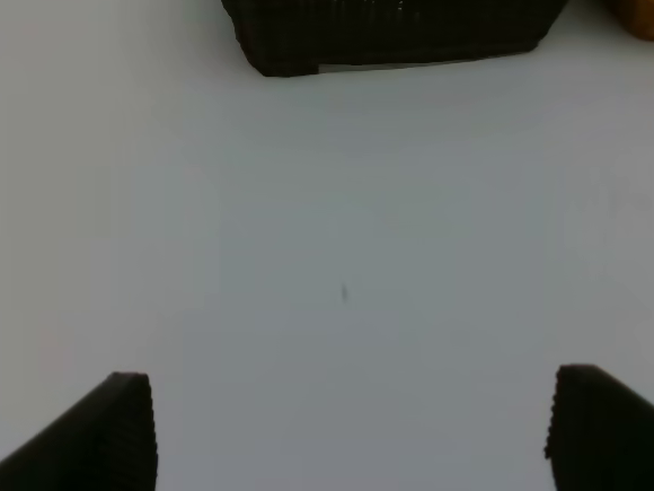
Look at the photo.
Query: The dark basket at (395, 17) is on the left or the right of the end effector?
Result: right
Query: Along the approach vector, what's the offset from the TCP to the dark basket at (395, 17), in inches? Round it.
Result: 16
